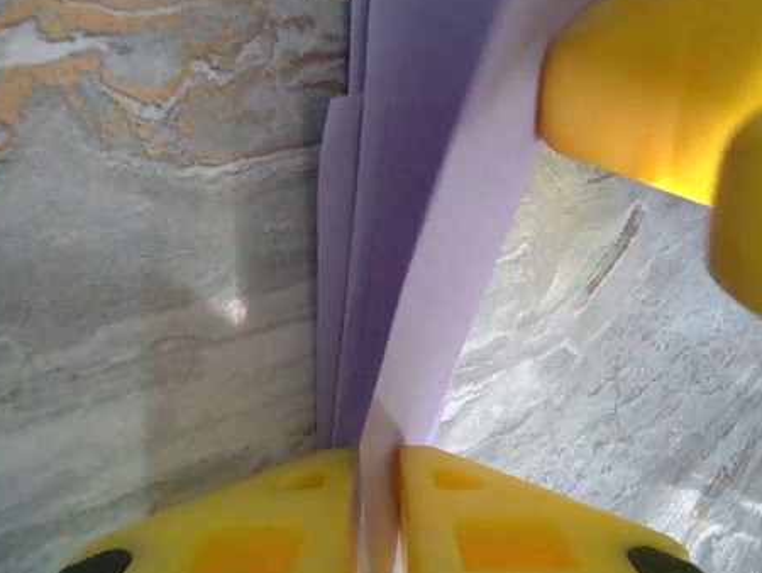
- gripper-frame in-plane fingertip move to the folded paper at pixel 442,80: 0.8 centimetres to the right, 5.2 centimetres up.
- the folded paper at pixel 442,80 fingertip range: 5.6 centimetres.
